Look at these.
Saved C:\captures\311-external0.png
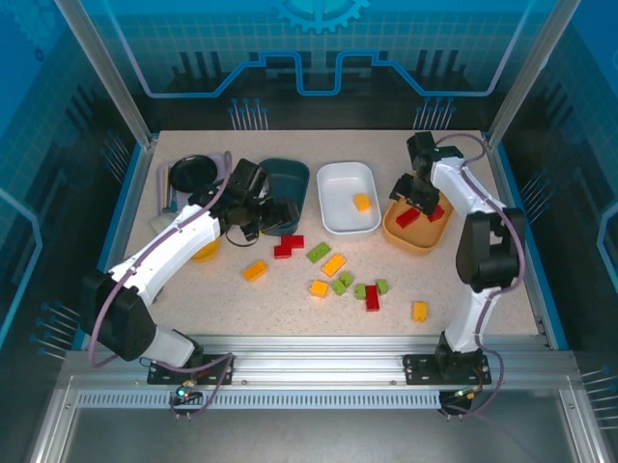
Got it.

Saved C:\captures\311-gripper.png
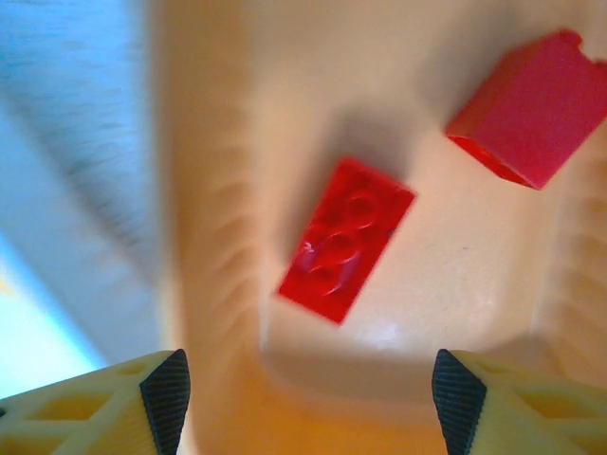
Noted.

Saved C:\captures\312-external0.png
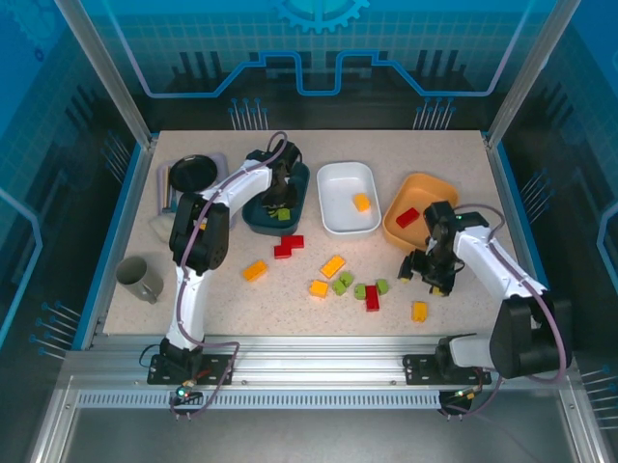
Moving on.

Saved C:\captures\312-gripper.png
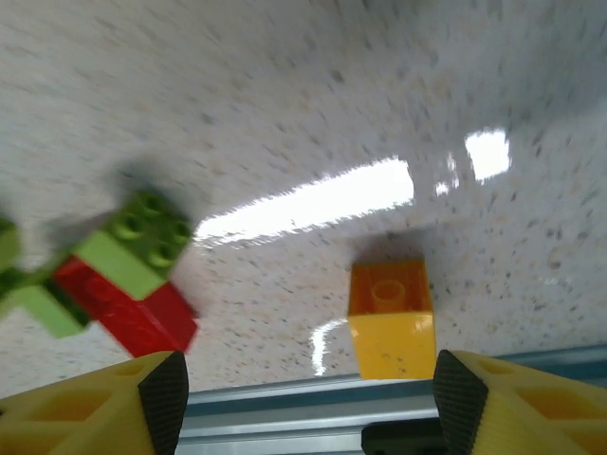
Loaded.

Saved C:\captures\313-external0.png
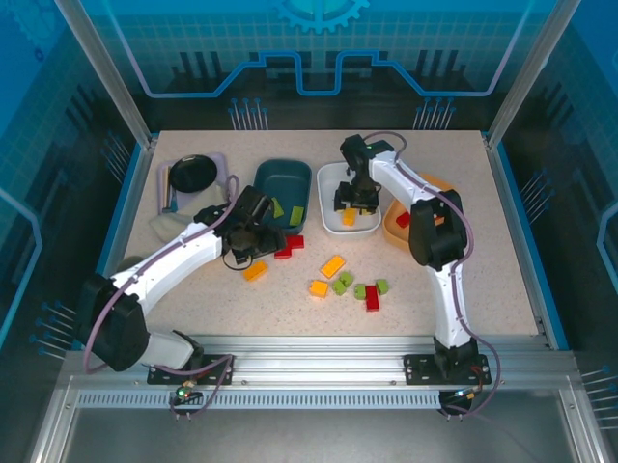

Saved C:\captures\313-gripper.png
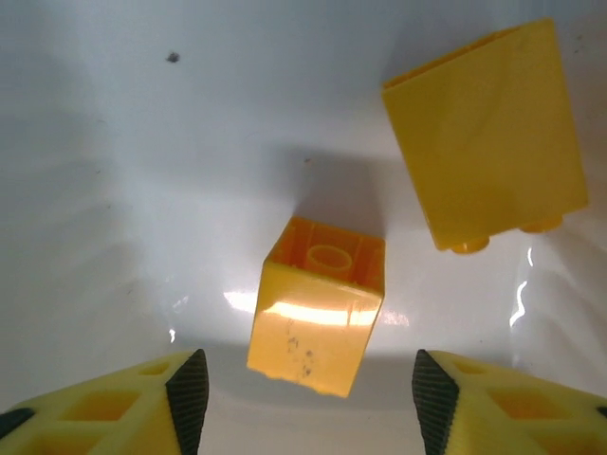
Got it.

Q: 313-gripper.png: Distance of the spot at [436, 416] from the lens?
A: Around 7.8 centimeters
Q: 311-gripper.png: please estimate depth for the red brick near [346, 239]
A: Around 14.7 centimeters
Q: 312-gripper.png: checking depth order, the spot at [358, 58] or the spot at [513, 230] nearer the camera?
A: The spot at [358, 58]
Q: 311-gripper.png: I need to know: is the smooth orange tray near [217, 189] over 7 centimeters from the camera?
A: Yep
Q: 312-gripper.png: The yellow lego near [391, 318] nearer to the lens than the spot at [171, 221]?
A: Yep
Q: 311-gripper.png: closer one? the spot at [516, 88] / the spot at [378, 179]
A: The spot at [516, 88]
